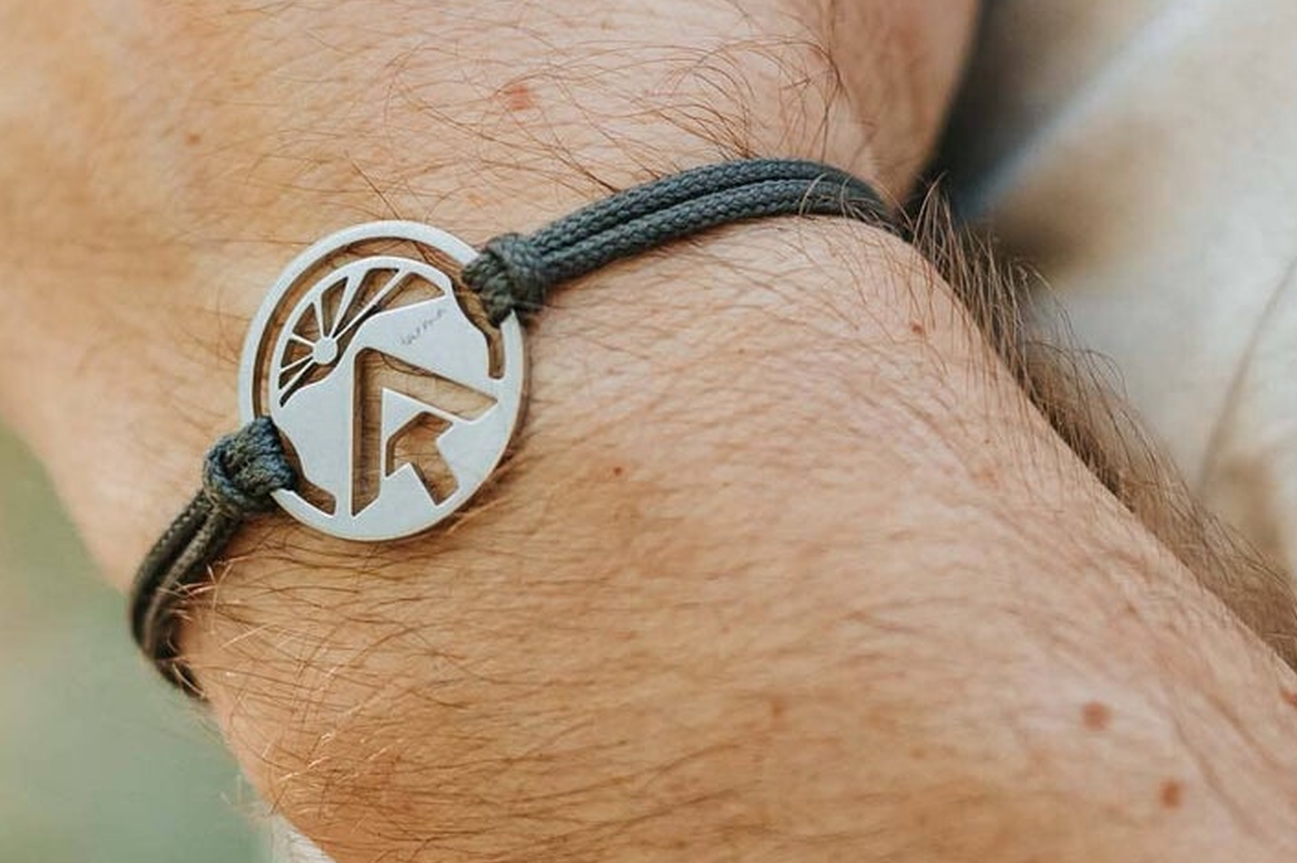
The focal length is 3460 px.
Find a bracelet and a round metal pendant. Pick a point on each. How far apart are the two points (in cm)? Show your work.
Bracelet: at (423, 366), depth ≈ 24.4 cm
Round metal pendant: at (383, 381), depth ≈ 24.5 cm
Difference in the image plane ≈ 0.3 cm
Depth difference = 24.5 − 24.4 = 0.1 cm
Straight-line distance = √(difference in the image plane² + depth difference²) = √(0.3² + 0.1²) = 0.3 cm
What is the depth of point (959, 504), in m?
0.233
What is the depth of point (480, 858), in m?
0.239
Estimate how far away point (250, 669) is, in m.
0.256
